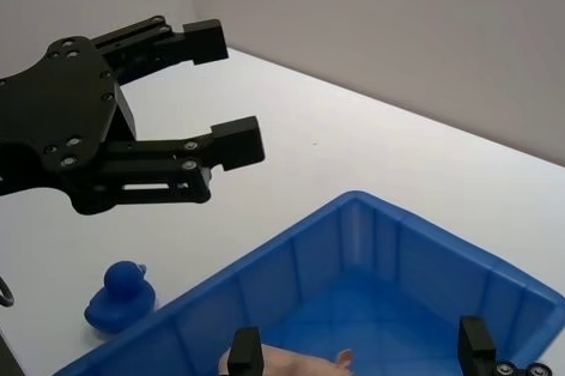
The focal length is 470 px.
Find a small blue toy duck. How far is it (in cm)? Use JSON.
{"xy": [121, 290], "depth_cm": 33.7}
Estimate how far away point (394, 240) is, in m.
0.348
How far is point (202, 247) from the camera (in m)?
0.420
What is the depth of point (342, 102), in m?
0.638
